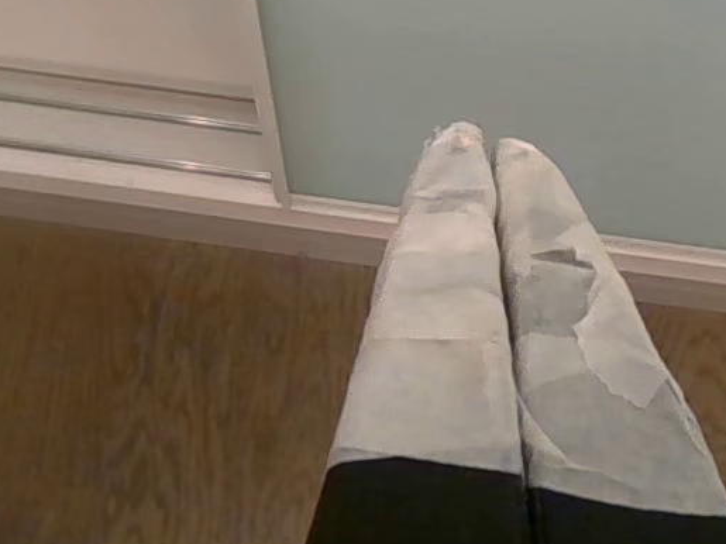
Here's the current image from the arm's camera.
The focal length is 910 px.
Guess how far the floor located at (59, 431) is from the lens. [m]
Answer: It's about 0.710 m away.
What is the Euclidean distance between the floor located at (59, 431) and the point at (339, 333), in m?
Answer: Best guess: 0.224 m.
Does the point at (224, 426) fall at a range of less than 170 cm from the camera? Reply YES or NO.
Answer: YES.
